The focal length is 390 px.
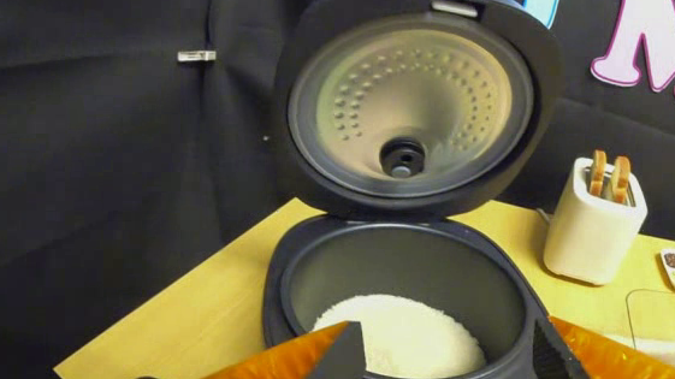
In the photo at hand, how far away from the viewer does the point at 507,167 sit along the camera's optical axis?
0.336 metres

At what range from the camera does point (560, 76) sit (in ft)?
0.801

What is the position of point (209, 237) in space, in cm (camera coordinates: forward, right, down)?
(109.4, -38.4, 16.4)

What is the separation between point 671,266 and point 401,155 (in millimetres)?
607

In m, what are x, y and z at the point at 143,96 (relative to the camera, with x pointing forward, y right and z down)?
(0.767, -0.450, -0.211)

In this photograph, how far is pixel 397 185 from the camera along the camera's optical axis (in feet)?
1.215

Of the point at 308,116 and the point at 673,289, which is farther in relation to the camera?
the point at 673,289

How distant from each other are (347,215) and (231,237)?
2.551 ft

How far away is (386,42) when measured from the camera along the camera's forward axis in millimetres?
252

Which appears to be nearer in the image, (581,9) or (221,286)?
(221,286)

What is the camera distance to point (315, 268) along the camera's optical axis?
1.136 ft

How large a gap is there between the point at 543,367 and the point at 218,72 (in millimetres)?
970

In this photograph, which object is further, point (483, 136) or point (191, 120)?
point (191, 120)

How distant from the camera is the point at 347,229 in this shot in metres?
0.363

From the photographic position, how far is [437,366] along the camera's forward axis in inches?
12.22

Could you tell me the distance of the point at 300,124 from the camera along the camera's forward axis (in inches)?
12.28

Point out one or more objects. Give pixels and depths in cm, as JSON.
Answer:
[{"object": "toaster", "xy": [592, 235], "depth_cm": 46.7}]

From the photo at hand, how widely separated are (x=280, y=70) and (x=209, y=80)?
0.746 m
